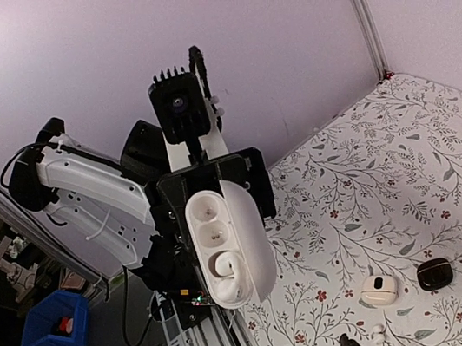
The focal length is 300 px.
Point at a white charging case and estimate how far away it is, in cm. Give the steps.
Position in the image: (225, 223)
Endpoints: (213, 191), (250, 300)
Size in pixels = sqrt((250 - 213)**2 + (300 - 191)**2) = 115 px
Real size ~ 6.1 cm
Distance = focal length * real size / size in pixels = 300 * 6.1 / 115 = 15.9 cm
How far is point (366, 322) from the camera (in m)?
0.39
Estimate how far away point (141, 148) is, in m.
0.28
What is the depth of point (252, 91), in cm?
67.9
